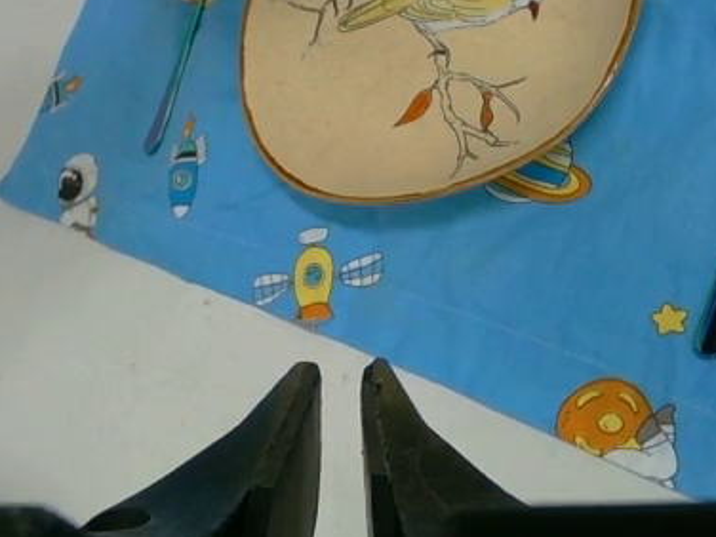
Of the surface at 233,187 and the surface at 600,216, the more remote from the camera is the surface at 233,187.
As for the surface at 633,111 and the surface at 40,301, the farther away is the surface at 40,301.
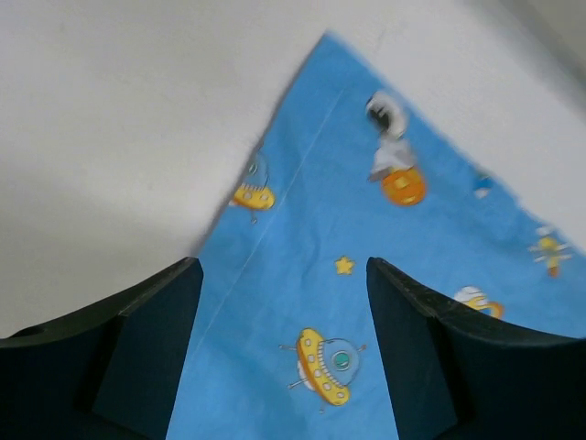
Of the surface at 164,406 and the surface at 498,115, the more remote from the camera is the surface at 498,115.
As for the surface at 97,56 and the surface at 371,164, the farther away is the surface at 371,164.
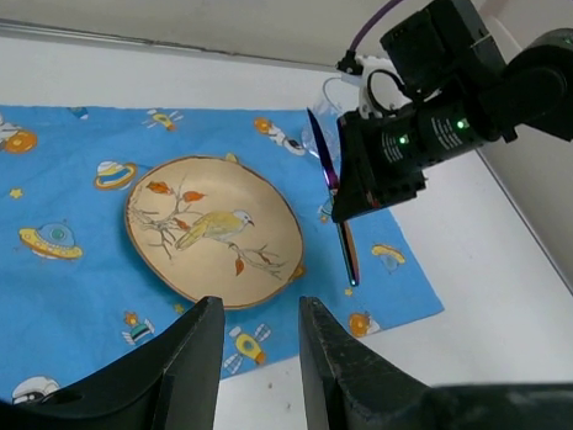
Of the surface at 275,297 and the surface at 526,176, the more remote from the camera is the surface at 526,176.
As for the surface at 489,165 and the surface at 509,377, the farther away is the surface at 489,165.
